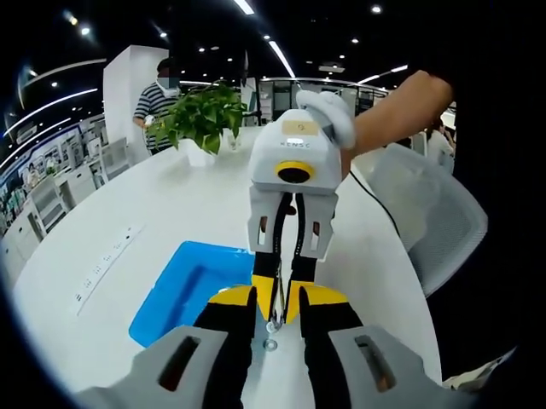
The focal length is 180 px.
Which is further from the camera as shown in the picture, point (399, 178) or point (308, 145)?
point (399, 178)

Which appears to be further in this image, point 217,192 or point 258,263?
point 217,192

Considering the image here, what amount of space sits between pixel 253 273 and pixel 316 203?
8.6 cm

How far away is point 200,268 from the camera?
25.4cm

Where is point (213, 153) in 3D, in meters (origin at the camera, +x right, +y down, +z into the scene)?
(-0.232, -0.189, 0.620)

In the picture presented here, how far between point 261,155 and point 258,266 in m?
0.097

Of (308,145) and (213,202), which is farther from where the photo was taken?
(213,202)

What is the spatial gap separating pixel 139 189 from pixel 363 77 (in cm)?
630.1

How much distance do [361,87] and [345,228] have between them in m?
6.294

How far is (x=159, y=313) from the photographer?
16.2cm

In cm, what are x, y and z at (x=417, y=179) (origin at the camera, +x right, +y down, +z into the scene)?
(34.9, -6.3, 34.2)

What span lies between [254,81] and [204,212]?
7.429 ft

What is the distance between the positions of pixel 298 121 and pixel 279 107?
20.379ft

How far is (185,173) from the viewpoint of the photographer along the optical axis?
62.9 cm

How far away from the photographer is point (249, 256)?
0.743 feet

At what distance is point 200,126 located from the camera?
0.549 m

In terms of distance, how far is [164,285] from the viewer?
0.599 ft

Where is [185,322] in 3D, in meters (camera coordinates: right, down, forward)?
(-0.118, 0.153, 0.175)

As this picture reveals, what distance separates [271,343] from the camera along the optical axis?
6.45 inches

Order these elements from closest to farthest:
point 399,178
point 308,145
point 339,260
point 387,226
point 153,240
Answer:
point 308,145
point 339,260
point 153,240
point 387,226
point 399,178

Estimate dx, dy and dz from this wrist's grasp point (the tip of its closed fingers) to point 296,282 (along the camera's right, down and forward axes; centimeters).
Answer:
(1.4, 1.0, 3.3)

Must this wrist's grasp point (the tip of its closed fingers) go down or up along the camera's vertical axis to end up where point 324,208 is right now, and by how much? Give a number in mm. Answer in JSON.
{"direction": "up", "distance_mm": 55}

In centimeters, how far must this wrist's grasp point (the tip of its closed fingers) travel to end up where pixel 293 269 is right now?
3.9

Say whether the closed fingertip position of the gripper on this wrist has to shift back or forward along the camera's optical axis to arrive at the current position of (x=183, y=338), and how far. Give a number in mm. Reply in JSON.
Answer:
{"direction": "back", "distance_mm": 67}

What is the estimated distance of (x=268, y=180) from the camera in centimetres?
14.3

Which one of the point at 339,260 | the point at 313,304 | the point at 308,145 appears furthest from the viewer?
the point at 339,260

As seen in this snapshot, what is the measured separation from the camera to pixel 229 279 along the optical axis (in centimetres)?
24.4
